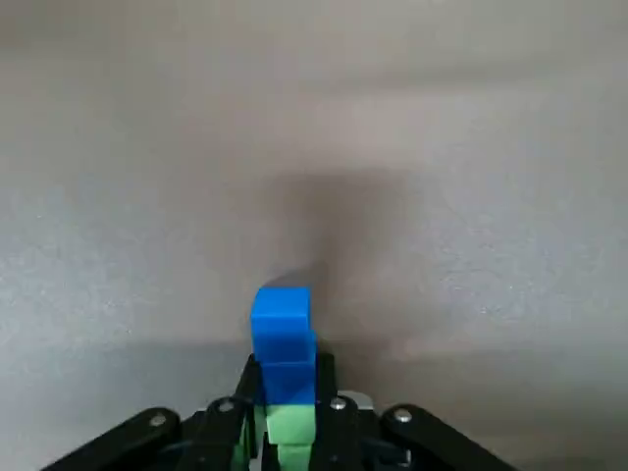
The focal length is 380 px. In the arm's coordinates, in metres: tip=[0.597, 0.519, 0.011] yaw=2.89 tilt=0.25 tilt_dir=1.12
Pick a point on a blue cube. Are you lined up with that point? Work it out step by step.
Blue cube: at (284, 316)
Where the gripper would land: (294, 370)
Error right in the image: about 0.000 m
Error up in the image: about 0.040 m
Image right, in the arm's axes = (cos(yaw), sin(yaw)) = (cos(2.89), sin(2.89)) = (-0.969, 0.249)
Image up, in the arm's axes = (-sin(yaw), cos(yaw)) = (-0.249, -0.969)
Move = error right * image right + error up * image up = 0.000 * (-0.969, 0.249) + 0.040 * (-0.249, -0.969) = (-0.010, -0.039) m
New position = tip + move = (0.597, 0.519) + (-0.010, -0.039) = (0.587, 0.480) m
Distance to move = sqrt((-0.010)^2 + (-0.039)^2) = 0.040 m
Lined up (within 0.02 m)? 0.040 >= 0.02, so no
